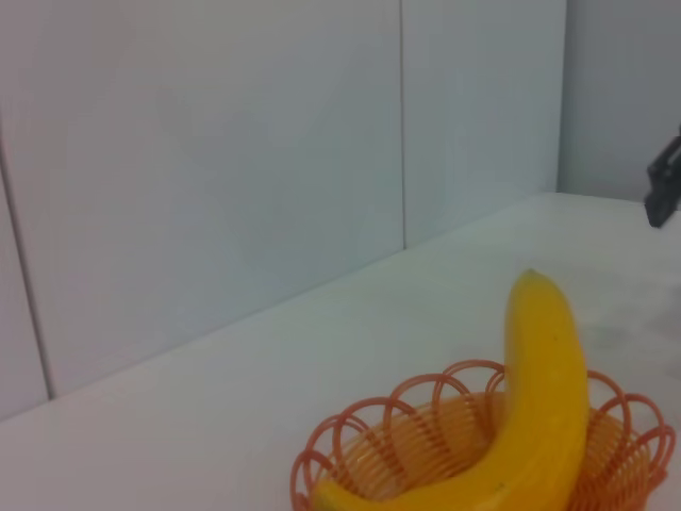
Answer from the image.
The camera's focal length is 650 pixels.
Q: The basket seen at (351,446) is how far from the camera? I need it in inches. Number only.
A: 11.7
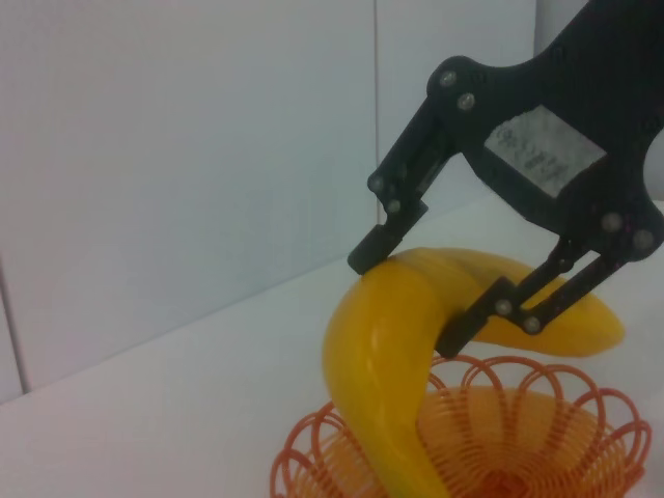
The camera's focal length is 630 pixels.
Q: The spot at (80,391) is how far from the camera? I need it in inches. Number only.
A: 16.4
